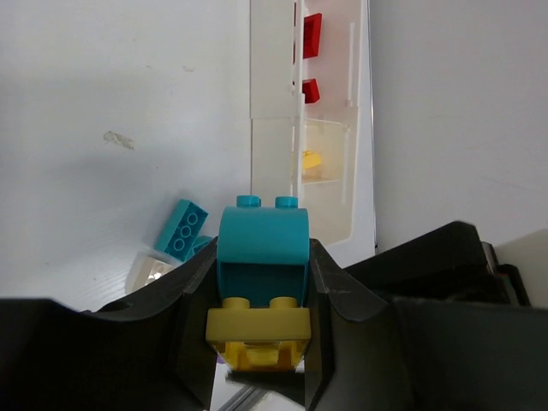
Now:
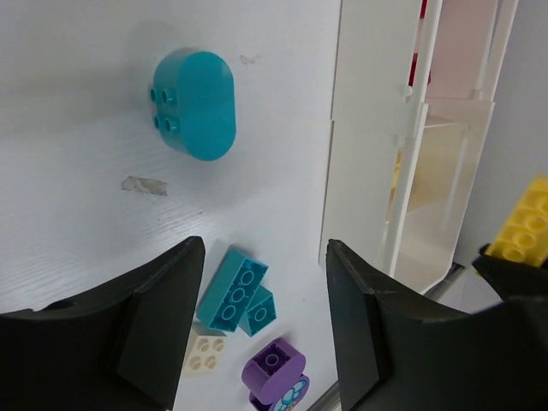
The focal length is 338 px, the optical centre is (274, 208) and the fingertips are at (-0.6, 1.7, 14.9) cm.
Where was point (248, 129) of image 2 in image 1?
[191, 116]
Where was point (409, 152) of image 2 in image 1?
[297, 127]
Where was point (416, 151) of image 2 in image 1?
[301, 125]
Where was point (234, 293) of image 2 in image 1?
[182, 229]
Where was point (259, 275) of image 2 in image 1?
[202, 218]
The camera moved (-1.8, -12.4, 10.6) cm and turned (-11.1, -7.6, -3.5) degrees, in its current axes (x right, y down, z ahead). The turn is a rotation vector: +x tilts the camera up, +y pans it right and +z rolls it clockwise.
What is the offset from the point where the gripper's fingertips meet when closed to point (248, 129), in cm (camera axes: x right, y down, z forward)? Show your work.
Match in image 1: (191, 116)
Lens distortion: small
Without the rotation = (191, 116) rotated by (11.1, 7.6, 3.5) degrees = (241, 40)
Parallax in y = 40 - 129 = -89 px
Pixels from centre = 40 - 208 = -168 px
Depth = (focal length · move down - pixels from centre · move ahead) / parallax = (338 · (-12.4) - (-168) · 10.6) / (-89) = (-4191.2 - (-1780.8)) / (-89) = -2410.4 / (-89) = 27.1 cm
Right of the camera = (x - centre x) · depth / focal length = (248 - 274) · 27.1 / 338 = -2.1 cm
Down from the camera = (y - centre y) · depth / focal length = (129 - 208) · 27.1 / 338 = -6.3 cm
Offset = (right, down, depth) - fingertips = (-2.1, -6.3, 27.1) - (-0.6, 1.7, 14.9) = (-1.5, -8.0, 12.2) cm
Between the fingers? no
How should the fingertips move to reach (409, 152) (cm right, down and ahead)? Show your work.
Match in image 1: (297, 127)
Lens distortion: small
Without the rotation = (297, 127) rotated by (11.1, 7.6, 3.5) degrees = (354, 54)
Parallax in y = 54 - 152 = -98 px
Pixels from centre = 54 - 208 = -154 px
Depth = (focal length · move down - pixels from centre · move ahead) / parallax = (338 · (-12.4) - (-154) · 10.6) / (-98) = (-4191.2 - (-1632.4)) / (-98) = -2558.8 / (-98) = 26.1 cm
Right of the camera ≈ 10.6 cm
Down from the camera ≈ -4.3 cm
Offset = (right, down, depth) - fingertips = (10.6, -4.3, 26.1) - (-0.6, 1.7, 14.9) = (11.2, -6.0, 11.2) cm
Between the fingers? no
